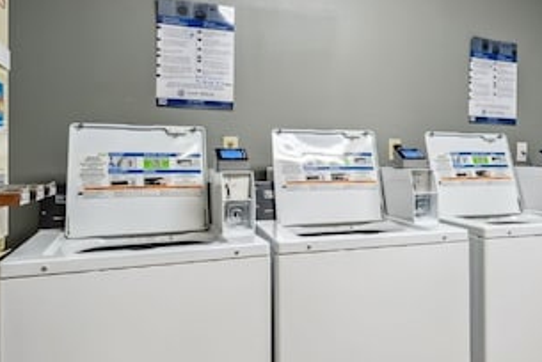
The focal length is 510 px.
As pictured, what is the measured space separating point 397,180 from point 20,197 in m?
1.55

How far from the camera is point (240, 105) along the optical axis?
246 cm

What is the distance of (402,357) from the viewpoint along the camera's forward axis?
1.83 m

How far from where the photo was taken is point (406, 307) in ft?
5.99

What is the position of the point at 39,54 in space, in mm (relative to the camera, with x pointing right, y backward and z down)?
(-956, -2291, -551)

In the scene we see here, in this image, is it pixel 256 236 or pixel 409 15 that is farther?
pixel 409 15

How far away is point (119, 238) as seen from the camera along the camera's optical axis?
2.00m

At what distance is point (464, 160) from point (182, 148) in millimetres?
1395

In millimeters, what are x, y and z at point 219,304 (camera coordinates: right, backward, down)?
(-145, -1672, 377)

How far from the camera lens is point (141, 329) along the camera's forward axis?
64.0 inches

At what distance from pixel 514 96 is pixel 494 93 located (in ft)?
0.48

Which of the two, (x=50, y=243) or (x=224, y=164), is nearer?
(x=50, y=243)

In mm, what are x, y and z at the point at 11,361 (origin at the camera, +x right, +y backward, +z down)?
(-682, -1559, 477)

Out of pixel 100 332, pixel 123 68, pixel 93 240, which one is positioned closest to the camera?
pixel 100 332

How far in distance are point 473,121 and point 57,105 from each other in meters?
2.10

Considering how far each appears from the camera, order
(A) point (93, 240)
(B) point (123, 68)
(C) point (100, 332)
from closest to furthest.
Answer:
(C) point (100, 332) → (A) point (93, 240) → (B) point (123, 68)

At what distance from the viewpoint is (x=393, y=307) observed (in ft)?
5.95

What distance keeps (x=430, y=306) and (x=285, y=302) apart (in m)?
0.55

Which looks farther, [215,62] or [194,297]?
[215,62]

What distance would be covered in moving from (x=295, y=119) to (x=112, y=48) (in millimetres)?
885

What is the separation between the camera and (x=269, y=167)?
2.49 metres

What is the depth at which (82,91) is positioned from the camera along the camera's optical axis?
2339 millimetres

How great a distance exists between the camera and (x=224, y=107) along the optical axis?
2437 millimetres
